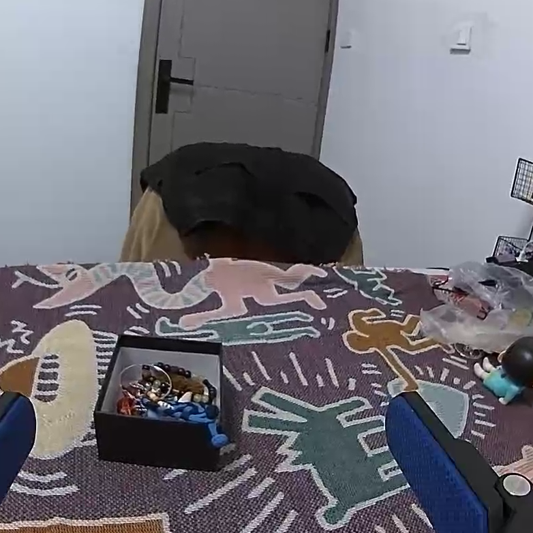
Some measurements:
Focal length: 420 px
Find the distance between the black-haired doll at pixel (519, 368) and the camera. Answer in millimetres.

404 millimetres

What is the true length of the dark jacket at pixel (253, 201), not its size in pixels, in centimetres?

50.0 centimetres

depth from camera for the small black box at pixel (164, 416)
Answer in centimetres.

34.3 centimetres

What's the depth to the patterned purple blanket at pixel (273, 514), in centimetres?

29.9 centimetres

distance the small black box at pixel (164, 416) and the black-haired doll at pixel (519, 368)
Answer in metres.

0.425 metres

